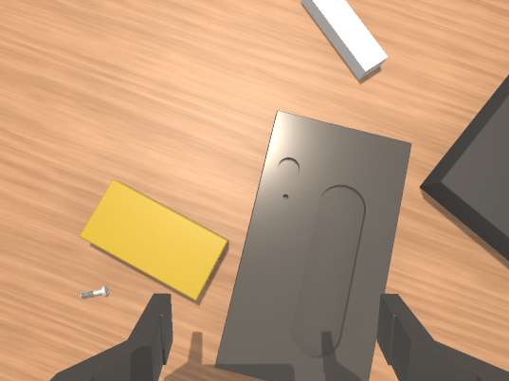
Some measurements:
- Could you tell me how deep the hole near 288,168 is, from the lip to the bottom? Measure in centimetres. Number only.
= 0.5
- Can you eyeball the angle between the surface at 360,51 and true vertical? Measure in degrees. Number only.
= 90
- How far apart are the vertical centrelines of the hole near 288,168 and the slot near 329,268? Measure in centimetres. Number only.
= 8.2
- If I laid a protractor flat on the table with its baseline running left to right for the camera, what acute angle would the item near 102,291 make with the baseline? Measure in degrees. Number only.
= 13
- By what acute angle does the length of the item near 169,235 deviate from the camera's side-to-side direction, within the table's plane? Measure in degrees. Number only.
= 28
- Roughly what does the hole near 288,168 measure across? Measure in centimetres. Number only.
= 1.7
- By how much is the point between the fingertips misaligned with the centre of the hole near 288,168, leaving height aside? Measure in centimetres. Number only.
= 8.6
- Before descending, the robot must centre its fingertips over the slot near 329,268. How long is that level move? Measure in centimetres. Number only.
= 5.4
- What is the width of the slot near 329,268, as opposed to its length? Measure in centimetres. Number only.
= 3.7
